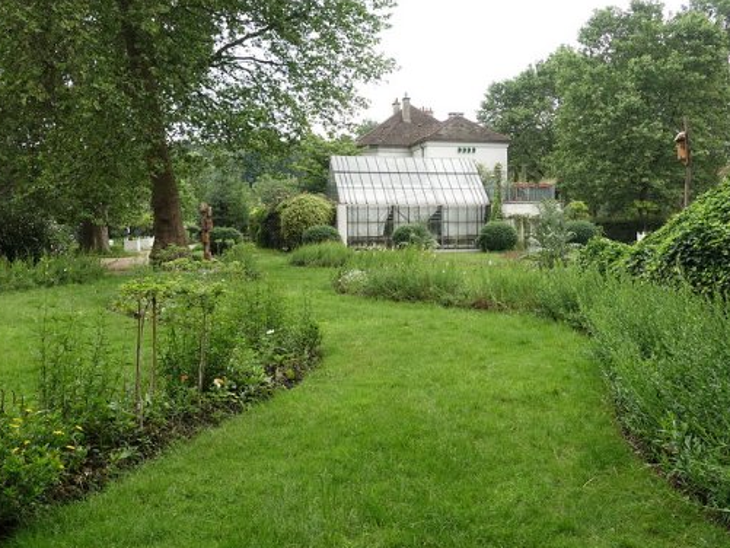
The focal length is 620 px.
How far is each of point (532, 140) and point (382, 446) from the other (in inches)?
1705

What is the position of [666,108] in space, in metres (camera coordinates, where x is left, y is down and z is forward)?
(-13.82, -7.57, 26.93)

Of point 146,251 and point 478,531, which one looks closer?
point 478,531

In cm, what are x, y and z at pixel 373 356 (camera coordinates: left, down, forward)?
(-12, 91, 701)

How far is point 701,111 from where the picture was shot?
2677cm

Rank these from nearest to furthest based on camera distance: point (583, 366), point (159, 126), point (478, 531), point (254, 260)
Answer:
point (478, 531), point (583, 366), point (159, 126), point (254, 260)

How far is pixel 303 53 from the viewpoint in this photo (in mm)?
16043

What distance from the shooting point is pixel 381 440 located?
448 centimetres

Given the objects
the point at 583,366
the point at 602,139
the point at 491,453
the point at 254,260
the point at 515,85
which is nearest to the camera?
the point at 491,453

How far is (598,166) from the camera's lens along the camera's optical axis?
27.4 meters

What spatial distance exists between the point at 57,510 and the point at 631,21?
109 ft

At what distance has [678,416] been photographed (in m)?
3.71

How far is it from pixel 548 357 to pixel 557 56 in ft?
98.6

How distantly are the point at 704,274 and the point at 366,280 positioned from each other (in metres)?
6.03

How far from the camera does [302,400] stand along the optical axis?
5.50 meters

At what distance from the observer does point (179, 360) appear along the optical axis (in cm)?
532

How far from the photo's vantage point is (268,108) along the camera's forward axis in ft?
51.7

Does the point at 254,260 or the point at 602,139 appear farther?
the point at 602,139

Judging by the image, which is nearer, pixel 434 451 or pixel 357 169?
pixel 434 451

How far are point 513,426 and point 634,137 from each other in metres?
25.4

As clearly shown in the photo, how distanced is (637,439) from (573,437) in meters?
0.46

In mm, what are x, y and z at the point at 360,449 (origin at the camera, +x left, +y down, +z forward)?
(17, 1200, 4352)

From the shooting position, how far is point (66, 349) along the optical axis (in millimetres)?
4363
